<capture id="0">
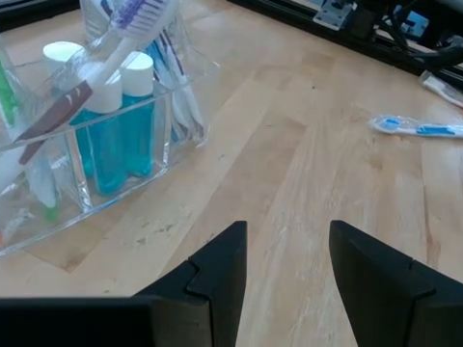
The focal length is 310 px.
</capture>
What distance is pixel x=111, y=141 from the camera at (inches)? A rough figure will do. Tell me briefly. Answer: That's 8 inches.
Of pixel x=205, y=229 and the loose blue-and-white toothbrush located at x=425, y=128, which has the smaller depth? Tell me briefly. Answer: Should be pixel x=205, y=229.
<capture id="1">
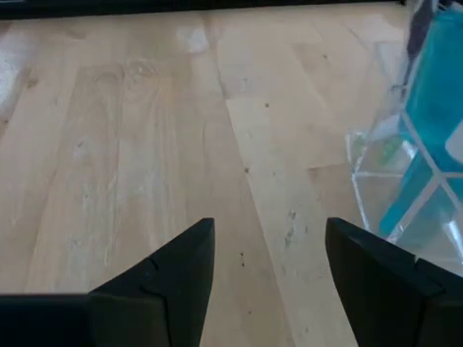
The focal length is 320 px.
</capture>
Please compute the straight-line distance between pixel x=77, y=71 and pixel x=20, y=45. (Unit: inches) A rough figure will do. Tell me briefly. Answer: I'd say 4 inches.
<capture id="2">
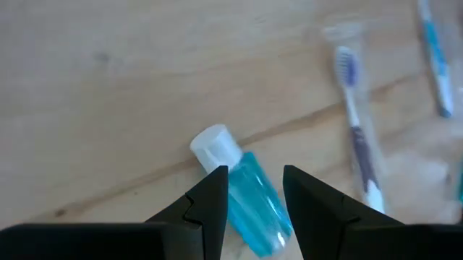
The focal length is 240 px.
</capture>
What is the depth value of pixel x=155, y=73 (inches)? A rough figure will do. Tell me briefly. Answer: Somewhere near 5 inches.
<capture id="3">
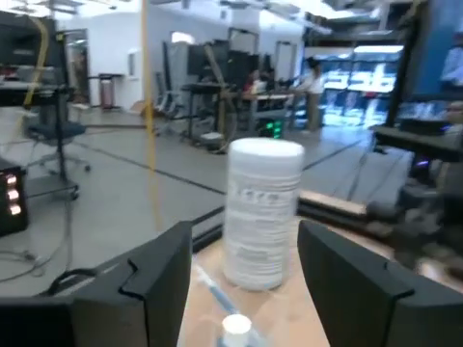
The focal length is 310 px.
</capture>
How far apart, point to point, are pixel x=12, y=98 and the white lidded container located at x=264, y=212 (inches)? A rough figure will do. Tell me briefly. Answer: About 98 inches.
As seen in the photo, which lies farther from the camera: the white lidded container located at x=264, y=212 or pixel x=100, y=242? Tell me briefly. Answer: Pixel x=100, y=242 lies farther out.
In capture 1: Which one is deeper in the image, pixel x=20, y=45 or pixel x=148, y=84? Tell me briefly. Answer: I'd go with pixel x=20, y=45.
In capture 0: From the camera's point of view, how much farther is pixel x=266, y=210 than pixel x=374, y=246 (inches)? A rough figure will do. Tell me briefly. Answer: 7 inches.
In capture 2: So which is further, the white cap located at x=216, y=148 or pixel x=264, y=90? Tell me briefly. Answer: Pixel x=264, y=90 is further.
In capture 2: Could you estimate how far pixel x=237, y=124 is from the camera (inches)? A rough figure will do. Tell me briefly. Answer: That's 6 inches.
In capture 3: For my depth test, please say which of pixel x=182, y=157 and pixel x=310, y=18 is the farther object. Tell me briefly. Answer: Pixel x=310, y=18 is further away.
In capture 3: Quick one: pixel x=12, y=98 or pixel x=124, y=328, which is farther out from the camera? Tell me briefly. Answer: It would be pixel x=12, y=98.
